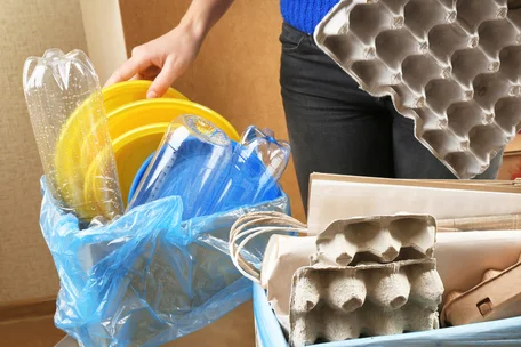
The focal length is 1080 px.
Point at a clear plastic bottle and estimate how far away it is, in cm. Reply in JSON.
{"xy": [73, 134], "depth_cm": 147.3}
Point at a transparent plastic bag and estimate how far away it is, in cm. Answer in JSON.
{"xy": [145, 275], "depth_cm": 137.7}
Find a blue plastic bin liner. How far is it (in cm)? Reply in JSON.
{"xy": [458, 346], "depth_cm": 113.1}
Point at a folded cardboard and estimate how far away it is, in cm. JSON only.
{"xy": [433, 199], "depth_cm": 127.4}
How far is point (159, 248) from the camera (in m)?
1.37
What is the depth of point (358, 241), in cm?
112.4
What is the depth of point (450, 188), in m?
1.28
